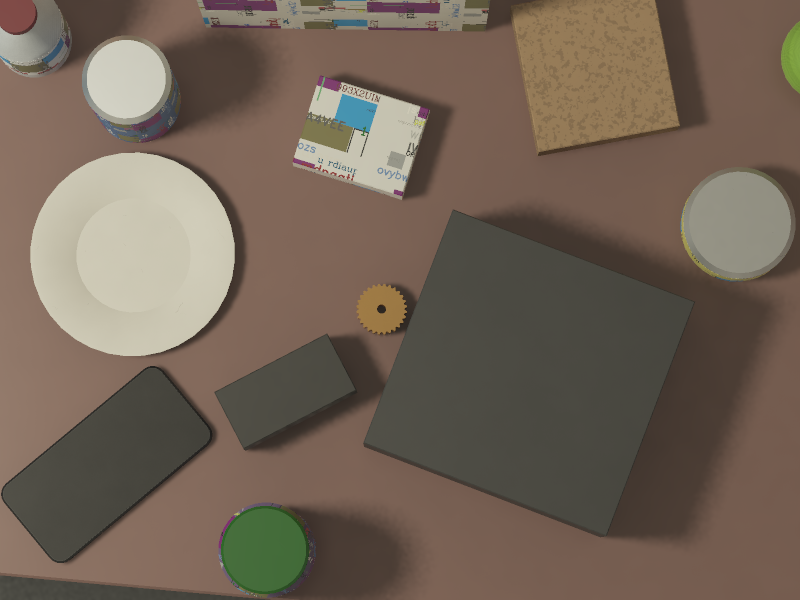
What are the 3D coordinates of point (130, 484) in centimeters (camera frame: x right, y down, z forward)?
(-20.4, 14.0, 269.1)

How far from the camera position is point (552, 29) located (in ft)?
8.844

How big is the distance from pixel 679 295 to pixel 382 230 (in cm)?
23.2

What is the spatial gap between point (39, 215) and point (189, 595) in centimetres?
96.9

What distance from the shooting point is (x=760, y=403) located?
2.704m

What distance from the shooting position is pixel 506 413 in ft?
8.595

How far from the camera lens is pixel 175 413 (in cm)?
269.5

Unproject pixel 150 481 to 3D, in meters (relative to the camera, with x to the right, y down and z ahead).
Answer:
(-0.189, 0.138, 2.691)

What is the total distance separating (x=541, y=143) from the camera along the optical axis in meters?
2.689

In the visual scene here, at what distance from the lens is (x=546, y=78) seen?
8.835ft

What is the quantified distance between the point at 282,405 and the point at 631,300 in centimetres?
27.4

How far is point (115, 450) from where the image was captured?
2693 mm

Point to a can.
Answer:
(738, 224)

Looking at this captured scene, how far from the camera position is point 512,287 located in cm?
262.7

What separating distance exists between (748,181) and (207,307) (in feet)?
1.380
